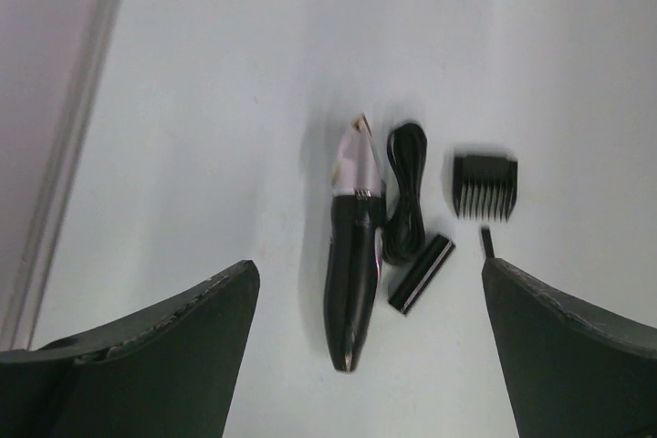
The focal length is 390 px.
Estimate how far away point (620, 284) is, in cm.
29.7
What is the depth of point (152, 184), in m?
0.32
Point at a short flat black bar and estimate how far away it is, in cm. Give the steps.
Pixel: (422, 274)
Endpoints: (395, 308), (446, 237)
Apparent size = √((446 - 395)² + (308 - 237)²) = 87 px
Physical size ≈ 6.5 cm
Depth = focal length × physical size / apparent size = 390 × 6.5 / 87 = 29.1 cm
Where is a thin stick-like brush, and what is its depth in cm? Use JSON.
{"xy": [486, 241], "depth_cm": 30.5}
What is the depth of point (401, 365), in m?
0.29
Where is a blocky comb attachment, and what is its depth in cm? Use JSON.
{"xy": [484, 187], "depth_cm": 30.2}
